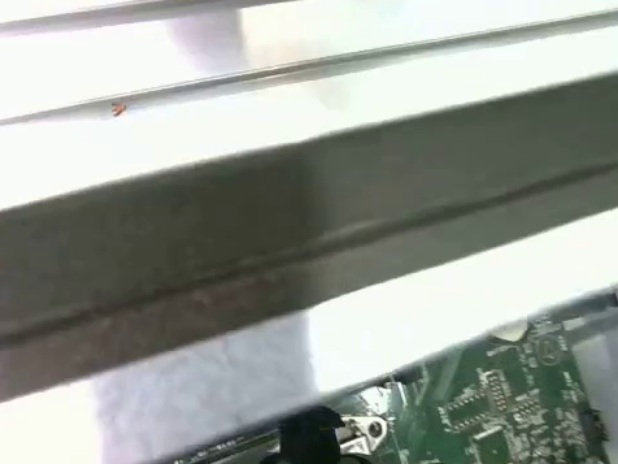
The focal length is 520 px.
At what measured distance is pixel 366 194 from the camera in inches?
8.75

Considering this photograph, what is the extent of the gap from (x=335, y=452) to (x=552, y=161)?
0.617ft

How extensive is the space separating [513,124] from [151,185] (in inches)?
6.77

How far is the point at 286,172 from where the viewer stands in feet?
0.725

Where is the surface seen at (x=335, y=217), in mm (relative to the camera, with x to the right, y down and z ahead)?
(11, -6, 215)

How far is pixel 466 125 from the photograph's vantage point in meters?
0.248

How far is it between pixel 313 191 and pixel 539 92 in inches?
5.18

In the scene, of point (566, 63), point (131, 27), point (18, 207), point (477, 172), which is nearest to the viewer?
point (18, 207)

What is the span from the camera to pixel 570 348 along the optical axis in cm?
22.5

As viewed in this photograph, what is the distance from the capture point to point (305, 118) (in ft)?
0.756

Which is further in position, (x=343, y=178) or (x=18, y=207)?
(x=343, y=178)

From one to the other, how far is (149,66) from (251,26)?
1.97 inches

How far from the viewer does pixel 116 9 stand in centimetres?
21.4

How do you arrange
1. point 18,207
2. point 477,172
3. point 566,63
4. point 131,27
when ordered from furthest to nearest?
point 566,63 > point 477,172 > point 131,27 > point 18,207

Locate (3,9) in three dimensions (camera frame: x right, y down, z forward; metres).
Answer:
(-0.124, -0.090, 0.199)

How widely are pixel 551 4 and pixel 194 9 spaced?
0.189m

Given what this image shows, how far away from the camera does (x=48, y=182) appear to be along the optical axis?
0.643 feet

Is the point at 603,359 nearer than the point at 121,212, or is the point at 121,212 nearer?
the point at 121,212

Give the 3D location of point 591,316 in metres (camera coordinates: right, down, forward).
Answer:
(0.132, 0.040, 0.249)

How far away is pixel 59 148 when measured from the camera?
20.0 centimetres

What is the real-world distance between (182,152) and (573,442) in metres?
0.201

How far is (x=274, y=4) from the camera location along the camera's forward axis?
0.776ft

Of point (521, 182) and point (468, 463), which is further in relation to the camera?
point (521, 182)
